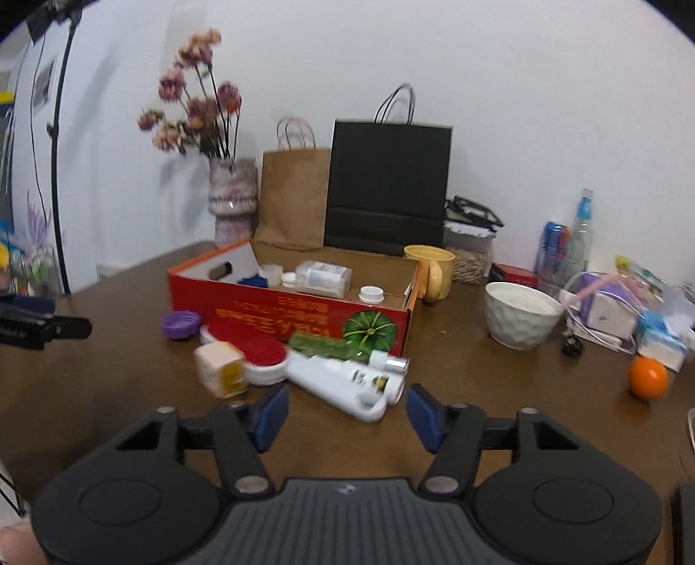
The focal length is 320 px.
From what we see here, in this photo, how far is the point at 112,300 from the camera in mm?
479

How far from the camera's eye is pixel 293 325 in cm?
37.6

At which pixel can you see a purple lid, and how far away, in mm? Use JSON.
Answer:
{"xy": [180, 324], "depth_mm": 375}

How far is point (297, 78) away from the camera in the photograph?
678 mm

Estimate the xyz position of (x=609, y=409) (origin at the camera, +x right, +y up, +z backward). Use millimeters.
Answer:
(318, -117, -286)

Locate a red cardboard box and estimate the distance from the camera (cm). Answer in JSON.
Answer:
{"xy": [300, 310], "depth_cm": 36.5}

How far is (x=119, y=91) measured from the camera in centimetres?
81.1

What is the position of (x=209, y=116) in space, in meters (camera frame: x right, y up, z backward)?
(-0.320, 0.451, -0.593)

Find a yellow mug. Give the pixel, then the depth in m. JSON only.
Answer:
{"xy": [430, 271], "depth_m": 0.513}

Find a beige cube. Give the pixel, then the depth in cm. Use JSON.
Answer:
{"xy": [222, 367], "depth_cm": 27.7}

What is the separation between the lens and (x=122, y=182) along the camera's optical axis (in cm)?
96.8

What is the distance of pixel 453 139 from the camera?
64.8cm

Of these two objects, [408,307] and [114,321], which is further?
[114,321]

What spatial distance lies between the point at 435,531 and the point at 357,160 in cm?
69.0

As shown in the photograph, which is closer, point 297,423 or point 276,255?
point 297,423

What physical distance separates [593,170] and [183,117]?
3.858 ft

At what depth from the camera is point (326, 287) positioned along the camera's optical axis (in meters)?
0.52

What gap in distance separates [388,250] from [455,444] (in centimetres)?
63.0

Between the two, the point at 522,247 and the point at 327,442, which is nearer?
the point at 327,442

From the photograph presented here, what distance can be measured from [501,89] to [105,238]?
1543 mm

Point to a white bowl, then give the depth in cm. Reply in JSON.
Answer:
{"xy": [521, 320], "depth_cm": 38.0}

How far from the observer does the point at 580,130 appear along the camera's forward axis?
0.53 metres
